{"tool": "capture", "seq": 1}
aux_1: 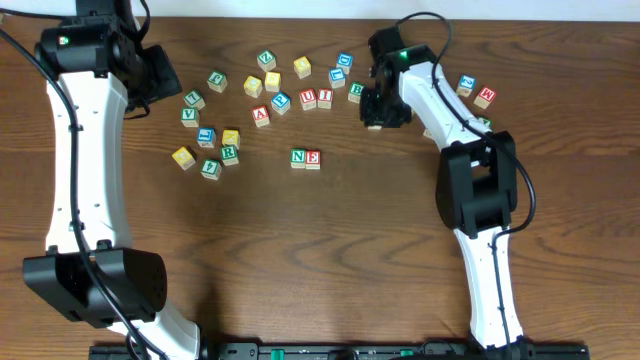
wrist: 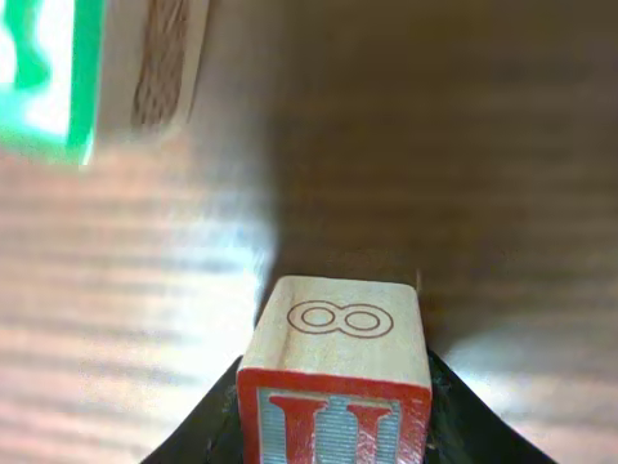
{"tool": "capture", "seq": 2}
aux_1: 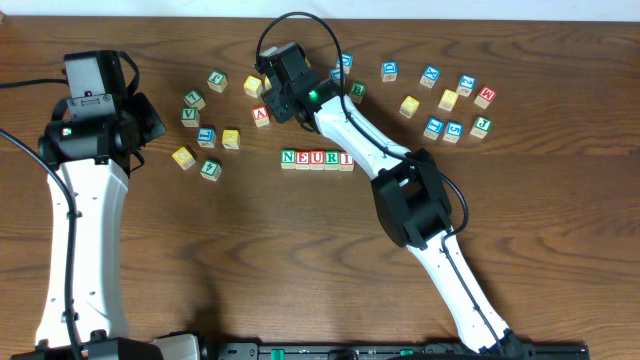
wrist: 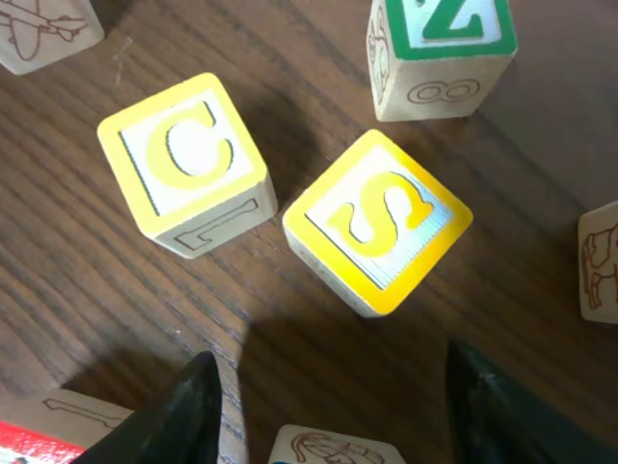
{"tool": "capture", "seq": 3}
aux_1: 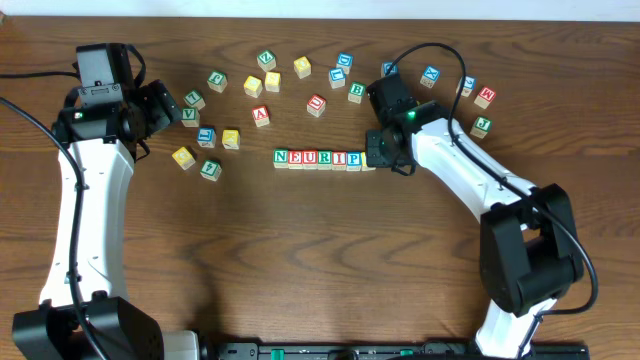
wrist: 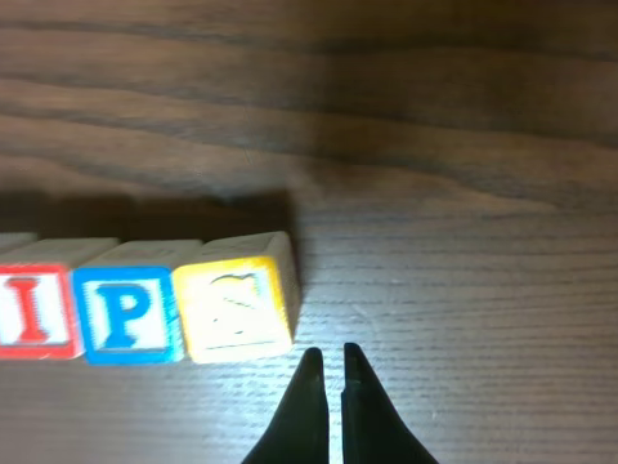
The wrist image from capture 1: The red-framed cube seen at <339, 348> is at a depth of 0.070 m.
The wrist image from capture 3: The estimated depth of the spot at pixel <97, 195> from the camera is 0.146 m.
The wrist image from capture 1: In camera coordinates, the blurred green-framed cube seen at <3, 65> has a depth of 0.052 m.
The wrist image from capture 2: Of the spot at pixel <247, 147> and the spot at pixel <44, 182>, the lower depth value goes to the spot at pixel <247, 147>.
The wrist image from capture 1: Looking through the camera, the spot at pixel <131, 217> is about 0.092 m away.
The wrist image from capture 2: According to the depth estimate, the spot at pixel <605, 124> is 0.123 m from the camera.
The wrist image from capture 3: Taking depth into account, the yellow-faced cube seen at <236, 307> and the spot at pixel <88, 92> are 0.088 m apart.
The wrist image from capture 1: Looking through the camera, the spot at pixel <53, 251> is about 0.099 m away.
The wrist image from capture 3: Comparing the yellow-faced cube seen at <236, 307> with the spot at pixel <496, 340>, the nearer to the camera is the yellow-faced cube seen at <236, 307>.
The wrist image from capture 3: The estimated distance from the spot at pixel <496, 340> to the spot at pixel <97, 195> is 0.149 m.
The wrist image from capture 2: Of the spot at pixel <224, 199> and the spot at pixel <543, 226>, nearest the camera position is the spot at pixel <224, 199>.
